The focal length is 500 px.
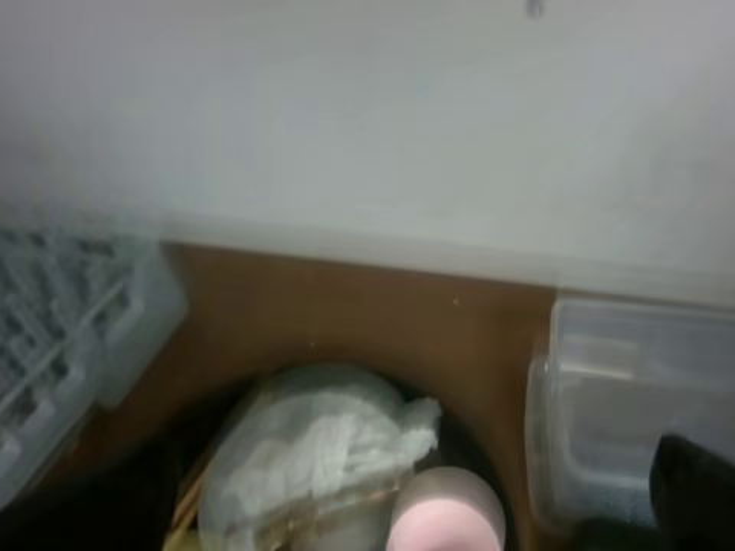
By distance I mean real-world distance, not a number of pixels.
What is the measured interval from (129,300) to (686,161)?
24.31 inches

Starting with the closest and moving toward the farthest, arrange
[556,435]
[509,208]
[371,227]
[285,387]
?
[556,435] → [285,387] → [509,208] → [371,227]

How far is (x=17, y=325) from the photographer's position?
57.8 cm

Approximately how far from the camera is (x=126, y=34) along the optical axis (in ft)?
1.896

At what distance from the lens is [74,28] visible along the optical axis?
1.942 ft

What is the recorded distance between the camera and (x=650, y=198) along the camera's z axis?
0.529 m

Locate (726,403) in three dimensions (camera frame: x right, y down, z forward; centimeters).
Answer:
(36.9, 13.2, 47.6)

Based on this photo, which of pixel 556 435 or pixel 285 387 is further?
pixel 285 387

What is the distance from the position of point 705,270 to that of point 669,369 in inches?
5.87

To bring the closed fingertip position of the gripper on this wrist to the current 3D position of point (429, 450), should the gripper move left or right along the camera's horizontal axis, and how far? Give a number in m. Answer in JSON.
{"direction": "right", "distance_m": 0.049}

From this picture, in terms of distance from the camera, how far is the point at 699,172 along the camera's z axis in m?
0.497

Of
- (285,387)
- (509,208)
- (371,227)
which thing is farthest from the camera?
(371,227)

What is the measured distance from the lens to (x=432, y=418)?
469 millimetres

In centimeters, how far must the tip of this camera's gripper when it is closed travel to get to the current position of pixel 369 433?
37.8

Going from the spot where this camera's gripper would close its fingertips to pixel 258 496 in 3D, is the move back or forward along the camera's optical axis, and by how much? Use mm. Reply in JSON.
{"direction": "forward", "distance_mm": 342}

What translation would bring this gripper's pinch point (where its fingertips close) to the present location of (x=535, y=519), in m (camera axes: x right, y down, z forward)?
(0.136, 0.176, 0.321)

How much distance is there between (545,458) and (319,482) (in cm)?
20.8

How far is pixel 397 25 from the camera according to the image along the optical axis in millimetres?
492

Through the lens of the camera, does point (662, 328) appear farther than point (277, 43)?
No

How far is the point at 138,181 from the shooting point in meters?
0.711

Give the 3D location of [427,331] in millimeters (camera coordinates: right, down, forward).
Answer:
(74, 67, 593)

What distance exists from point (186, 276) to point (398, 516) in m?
0.474

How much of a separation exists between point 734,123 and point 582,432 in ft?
1.120

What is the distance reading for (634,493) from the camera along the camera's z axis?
36.1 cm

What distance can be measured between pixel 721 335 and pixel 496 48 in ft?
1.251

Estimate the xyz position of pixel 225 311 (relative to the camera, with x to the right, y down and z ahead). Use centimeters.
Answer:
(-17.6, 4.5, 64.3)

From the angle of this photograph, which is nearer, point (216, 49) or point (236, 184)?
point (216, 49)
